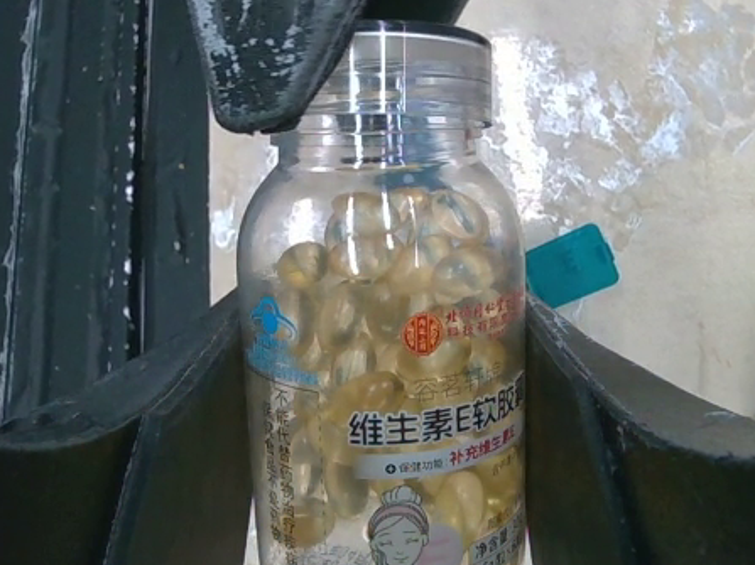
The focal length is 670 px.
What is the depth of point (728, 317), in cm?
31.1
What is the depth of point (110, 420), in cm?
7.3
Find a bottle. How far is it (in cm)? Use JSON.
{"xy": [384, 250], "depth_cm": 9.9}
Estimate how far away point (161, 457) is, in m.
0.07
